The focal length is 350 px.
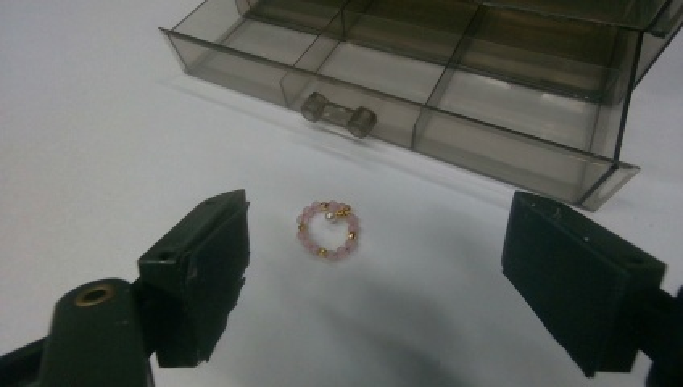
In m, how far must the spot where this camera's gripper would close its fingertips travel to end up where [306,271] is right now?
0.042

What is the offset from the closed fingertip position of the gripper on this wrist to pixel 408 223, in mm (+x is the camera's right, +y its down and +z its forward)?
(19, 6, 34)

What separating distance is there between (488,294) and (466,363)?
26 millimetres

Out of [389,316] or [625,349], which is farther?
[389,316]

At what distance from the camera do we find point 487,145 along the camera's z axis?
0.459 ft

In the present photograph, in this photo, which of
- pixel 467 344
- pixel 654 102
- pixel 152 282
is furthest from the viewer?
pixel 654 102

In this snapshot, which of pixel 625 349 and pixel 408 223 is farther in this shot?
pixel 408 223

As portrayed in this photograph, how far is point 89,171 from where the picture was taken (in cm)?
17.7

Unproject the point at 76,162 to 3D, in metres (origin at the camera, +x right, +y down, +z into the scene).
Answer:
(-0.138, -0.016, 0.182)

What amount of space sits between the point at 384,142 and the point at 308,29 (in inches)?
4.26

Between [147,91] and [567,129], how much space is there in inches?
9.11

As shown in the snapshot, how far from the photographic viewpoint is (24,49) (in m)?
0.245

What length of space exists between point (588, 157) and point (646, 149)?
66 mm

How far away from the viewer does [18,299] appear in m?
0.142

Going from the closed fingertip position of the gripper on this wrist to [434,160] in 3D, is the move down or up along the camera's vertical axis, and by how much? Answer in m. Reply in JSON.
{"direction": "up", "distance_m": 0.022}

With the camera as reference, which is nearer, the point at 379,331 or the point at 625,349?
the point at 625,349

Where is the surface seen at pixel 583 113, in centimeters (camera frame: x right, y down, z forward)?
(12.0, -3.9, 17.2)

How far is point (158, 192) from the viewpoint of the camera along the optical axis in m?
0.166

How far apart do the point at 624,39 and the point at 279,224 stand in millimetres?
176

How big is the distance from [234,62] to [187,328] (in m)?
0.150

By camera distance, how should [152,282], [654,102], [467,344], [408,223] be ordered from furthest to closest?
[654,102] → [408,223] → [467,344] → [152,282]

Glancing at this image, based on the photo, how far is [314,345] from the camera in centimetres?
12.3

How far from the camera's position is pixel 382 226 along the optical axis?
14.7cm

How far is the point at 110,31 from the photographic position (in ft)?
0.820

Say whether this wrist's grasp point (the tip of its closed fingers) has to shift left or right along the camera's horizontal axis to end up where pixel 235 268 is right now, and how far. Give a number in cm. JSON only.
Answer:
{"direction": "left", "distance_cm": 3.4}

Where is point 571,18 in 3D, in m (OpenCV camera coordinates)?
(0.101, -0.077, 0.153)

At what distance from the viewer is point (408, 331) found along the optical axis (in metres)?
0.123
